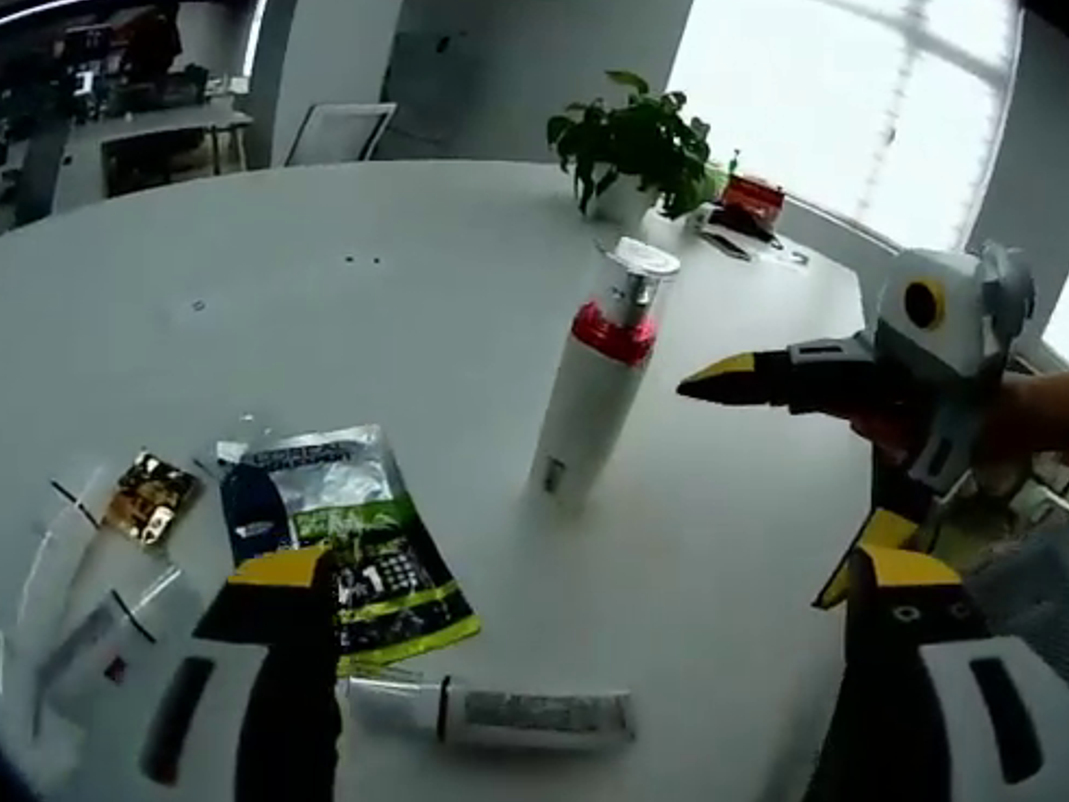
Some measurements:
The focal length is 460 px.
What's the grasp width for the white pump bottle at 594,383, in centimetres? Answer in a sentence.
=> The real-world width of the white pump bottle at 594,383 is close to 4.1cm.
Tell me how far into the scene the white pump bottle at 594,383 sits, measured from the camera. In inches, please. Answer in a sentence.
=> The distance between the lens and the white pump bottle at 594,383 is 9.0in.
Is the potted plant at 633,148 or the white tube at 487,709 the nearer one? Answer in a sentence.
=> The nearer to the camera, of the potted plant at 633,148 and the white tube at 487,709, is the white tube.
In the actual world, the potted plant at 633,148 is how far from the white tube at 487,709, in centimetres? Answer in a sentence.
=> The potted plant at 633,148 and the white tube at 487,709 sit about 91.8cm from each other.
